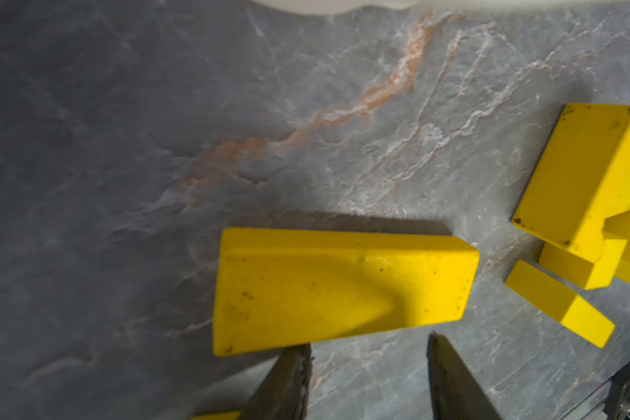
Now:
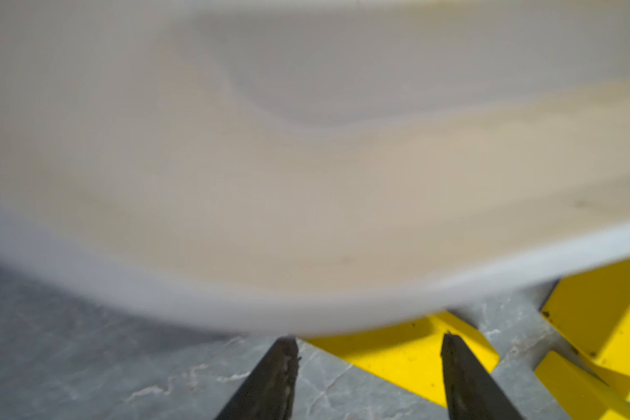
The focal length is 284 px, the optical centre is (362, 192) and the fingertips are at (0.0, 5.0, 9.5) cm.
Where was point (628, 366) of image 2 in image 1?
[591, 253]
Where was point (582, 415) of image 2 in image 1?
[554, 307]
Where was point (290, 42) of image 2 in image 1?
out of view
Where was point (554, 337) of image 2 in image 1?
[522, 246]
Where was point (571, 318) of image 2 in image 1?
[544, 215]
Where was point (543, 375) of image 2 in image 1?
[513, 284]
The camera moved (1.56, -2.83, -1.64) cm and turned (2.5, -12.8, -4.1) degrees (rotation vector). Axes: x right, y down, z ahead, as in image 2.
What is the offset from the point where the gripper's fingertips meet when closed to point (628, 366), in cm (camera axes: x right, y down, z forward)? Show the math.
Same point in image 1: (591, 253)
Lens distortion: small
With the camera's turn undone = (591, 253) rotated by (-2.5, 12.8, 4.1) degrees = (718, 307)
Disparity in x = 718 - 628 = 90 px
Pixels from centre = 718 - 362 = 356 px
Depth = (focal length * move right - pixels from centre * move ahead) / disparity = (284 * 1.56 - 356 * (-1.64)) / 90 = (443.04 - (-583.84)) / 90 = 1026.88 / 90 = 11.4 cm
Right of the camera: about 10.7 cm
Down from the camera: about 6.6 cm
From the fingertips = (right, down, depth) - fingertips = (10.7, 6.6, 11.4) - (0.0, 5.0, 9.5) = (10.7, 1.6, 1.9) cm
Is that point where the fingertips would close? no
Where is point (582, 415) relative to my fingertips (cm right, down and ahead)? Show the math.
Same point in image 1: (554, 307)
Lens distortion: small
With the camera's turn undone = (554, 307) rotated by (-2.5, 12.8, 4.1) degrees = (659, 367)
Disparity in x = 659 - 582 = 77 px
Pixels from centre = 659 - 362 = 297 px
Depth = (focal length * move right - pixels from centre * move ahead) / disparity = (284 * 1.56 - 297 * (-1.64)) / 77 = (443.04 - (-487.08)) / 77 = 930.12 / 77 = 12.1 cm
Right of the camera: about 9.4 cm
Down from the camera: about 8.9 cm
From the fingertips = (right, down, depth) - fingertips = (9.4, 8.9, 12.1) - (0.0, 5.0, 9.5) = (9.4, 3.9, 2.6) cm
Is that point where the fingertips would close? no
